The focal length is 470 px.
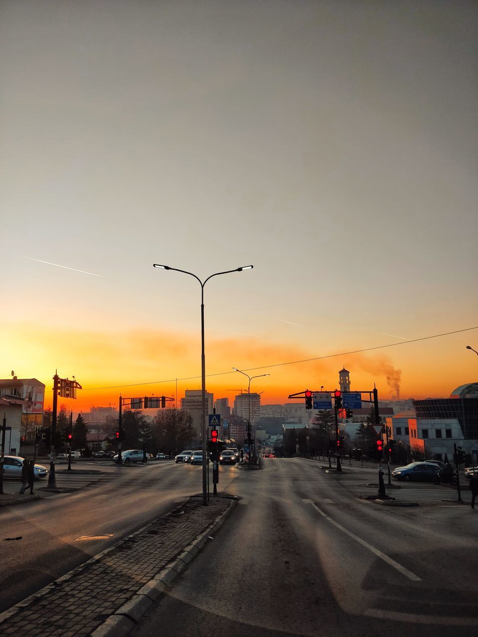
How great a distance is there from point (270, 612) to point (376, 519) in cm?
1110

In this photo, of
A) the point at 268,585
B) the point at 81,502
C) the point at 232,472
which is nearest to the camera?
the point at 268,585

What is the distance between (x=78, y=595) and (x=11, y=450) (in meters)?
64.3

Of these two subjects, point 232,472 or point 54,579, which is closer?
point 54,579

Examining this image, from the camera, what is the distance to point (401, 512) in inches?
765

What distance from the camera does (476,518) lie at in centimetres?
1727

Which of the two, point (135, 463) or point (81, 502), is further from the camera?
point (135, 463)

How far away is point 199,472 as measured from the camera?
40.9m

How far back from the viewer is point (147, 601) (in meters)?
7.04

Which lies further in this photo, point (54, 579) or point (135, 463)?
point (135, 463)

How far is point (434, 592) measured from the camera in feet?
25.3

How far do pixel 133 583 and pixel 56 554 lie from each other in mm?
4062

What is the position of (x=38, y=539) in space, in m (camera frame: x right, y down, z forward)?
(-5.39, 5.95, 12.61)

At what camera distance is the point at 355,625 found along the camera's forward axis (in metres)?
6.37

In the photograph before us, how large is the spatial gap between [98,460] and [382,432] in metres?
47.1

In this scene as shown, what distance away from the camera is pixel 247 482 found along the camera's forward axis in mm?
34031

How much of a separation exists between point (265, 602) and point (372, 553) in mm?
4443

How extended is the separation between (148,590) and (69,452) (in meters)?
34.4

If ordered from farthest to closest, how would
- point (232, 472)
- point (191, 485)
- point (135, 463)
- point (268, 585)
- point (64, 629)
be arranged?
point (135, 463)
point (232, 472)
point (191, 485)
point (268, 585)
point (64, 629)

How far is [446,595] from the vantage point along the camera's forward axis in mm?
7520

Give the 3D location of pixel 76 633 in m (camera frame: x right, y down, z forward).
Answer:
(-1.98, 3.84, 5.71)

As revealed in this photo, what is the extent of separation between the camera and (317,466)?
5825 centimetres

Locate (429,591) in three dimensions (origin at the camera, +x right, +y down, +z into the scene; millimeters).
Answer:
(3153, 4518, 7738)
